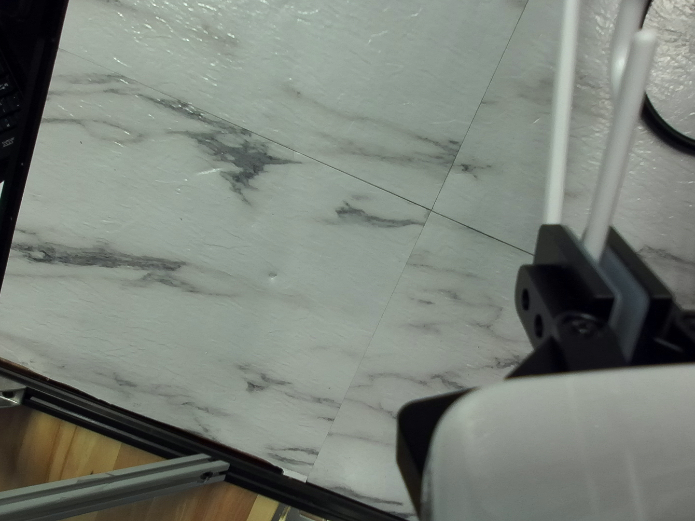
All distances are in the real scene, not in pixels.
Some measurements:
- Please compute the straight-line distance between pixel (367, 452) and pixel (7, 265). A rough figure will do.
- 35 cm
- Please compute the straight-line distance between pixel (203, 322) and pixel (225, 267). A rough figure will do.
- 5 cm
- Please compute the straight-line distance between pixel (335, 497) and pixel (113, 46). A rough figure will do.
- 43 cm
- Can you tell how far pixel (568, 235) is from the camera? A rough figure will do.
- 14 cm
